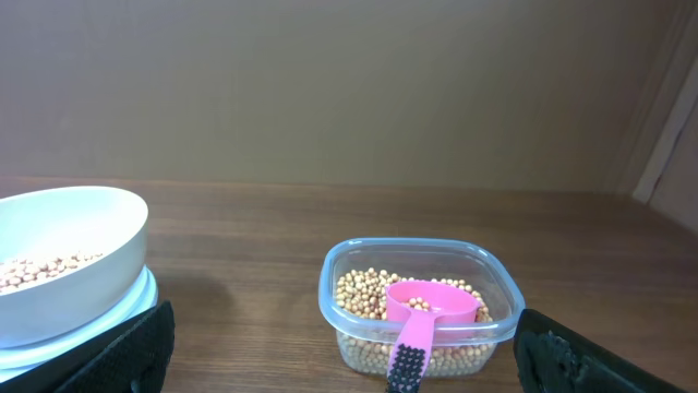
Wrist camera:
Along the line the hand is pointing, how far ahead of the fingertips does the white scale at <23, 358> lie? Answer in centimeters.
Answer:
11 cm.
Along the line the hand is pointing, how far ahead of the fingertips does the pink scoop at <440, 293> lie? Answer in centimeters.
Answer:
19 cm.
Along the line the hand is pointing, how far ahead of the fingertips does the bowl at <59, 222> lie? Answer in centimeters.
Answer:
23 cm.
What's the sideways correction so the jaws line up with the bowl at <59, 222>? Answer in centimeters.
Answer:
Left 29 cm.
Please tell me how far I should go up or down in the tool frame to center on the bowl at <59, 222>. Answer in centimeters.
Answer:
Down 10 cm.
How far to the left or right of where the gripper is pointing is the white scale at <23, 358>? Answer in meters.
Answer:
Left 0.23 m.
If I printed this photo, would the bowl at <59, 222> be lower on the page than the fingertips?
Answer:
No.
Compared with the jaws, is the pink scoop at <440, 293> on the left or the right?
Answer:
Right.
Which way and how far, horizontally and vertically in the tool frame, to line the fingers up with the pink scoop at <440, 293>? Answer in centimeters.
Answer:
Right 9 cm, down 14 cm.
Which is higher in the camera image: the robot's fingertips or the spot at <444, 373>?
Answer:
The robot's fingertips.
